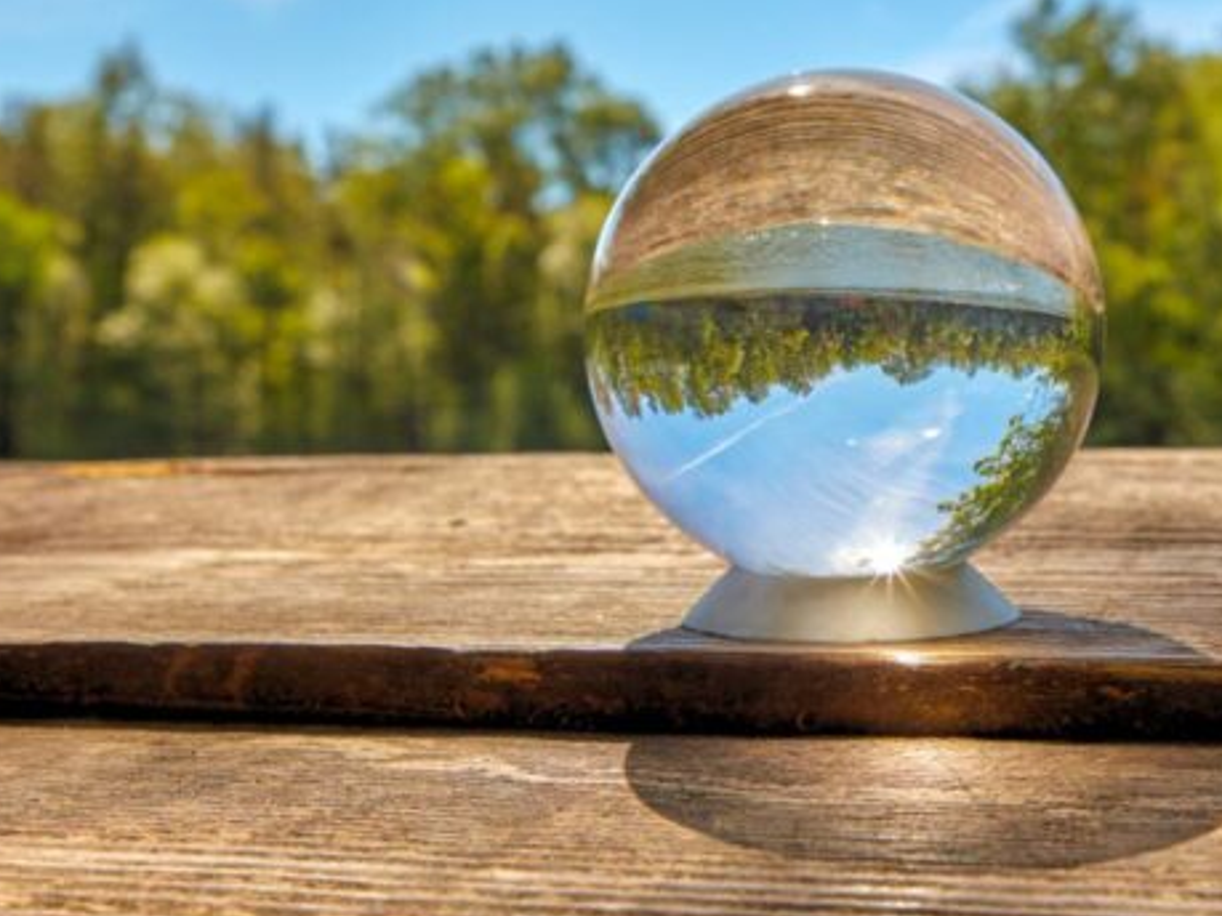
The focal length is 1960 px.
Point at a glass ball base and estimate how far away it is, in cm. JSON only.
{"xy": [850, 608], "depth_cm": 29.8}
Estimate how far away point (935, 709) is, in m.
0.271
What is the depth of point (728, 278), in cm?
30.3
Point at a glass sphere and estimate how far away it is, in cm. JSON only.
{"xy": [842, 326], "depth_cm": 29.8}
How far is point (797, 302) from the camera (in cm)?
29.9
